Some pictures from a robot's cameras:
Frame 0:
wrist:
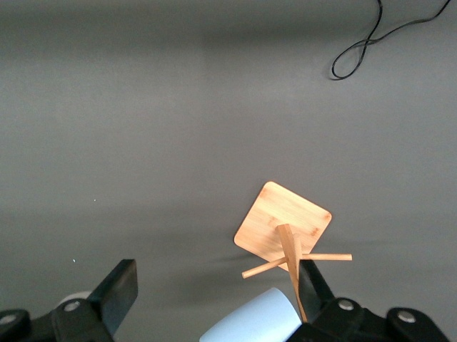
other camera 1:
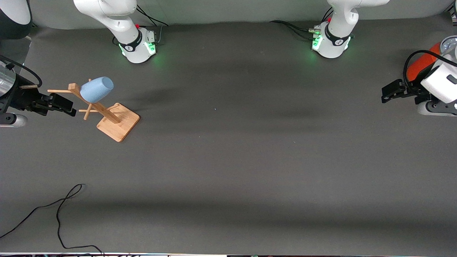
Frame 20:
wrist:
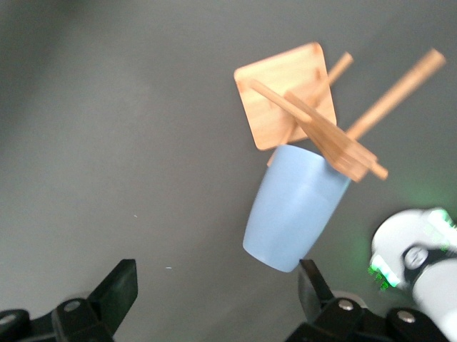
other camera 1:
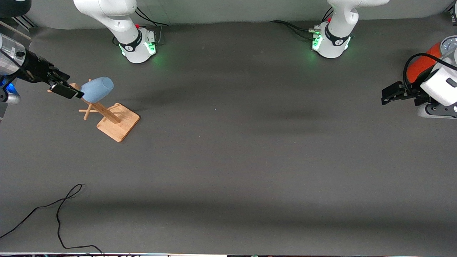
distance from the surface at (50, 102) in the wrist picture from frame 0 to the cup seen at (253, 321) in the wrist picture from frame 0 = 59 centimetres
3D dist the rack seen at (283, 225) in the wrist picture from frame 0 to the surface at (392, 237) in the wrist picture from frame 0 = 24 centimetres
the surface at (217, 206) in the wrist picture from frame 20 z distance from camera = 62 centimetres
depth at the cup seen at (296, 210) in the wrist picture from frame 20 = 24 centimetres
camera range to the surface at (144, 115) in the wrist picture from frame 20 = 55 centimetres
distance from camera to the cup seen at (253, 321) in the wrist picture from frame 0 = 30 centimetres
